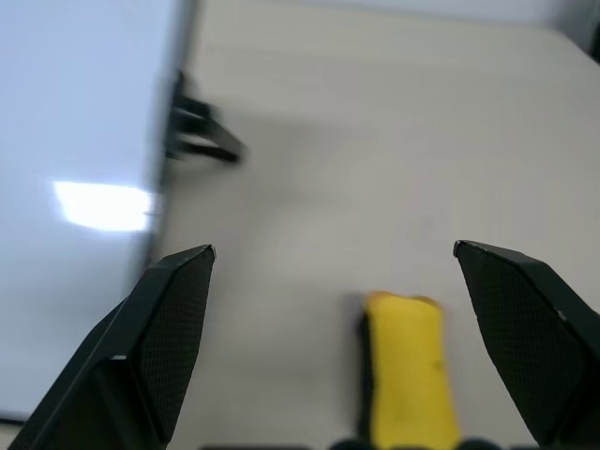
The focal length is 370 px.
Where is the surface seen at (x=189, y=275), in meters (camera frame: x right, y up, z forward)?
(-0.023, -0.011, 0.082)

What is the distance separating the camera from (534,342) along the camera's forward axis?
7.1 centimetres

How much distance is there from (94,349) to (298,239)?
0.185 meters

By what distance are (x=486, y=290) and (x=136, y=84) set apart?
0.161 metres

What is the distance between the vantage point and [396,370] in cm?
17.6

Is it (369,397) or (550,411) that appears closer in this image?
(550,411)

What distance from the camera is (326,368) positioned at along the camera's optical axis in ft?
0.627

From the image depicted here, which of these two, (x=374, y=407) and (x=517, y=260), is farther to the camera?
(x=374, y=407)

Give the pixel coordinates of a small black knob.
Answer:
(202, 131)

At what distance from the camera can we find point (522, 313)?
2.91 inches

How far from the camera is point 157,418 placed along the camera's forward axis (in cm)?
6.5

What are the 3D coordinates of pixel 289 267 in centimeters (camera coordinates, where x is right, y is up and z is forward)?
(-0.4, -2.6, 22.9)

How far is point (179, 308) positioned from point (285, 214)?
0.181 m

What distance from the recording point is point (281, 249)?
0.775 ft

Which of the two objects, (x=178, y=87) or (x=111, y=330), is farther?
(x=178, y=87)

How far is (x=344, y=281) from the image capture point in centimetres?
22.7

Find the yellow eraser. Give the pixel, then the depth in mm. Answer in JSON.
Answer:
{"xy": [408, 372], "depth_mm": 176}

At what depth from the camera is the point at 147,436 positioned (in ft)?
0.217

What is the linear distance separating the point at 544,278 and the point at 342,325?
0.476 ft
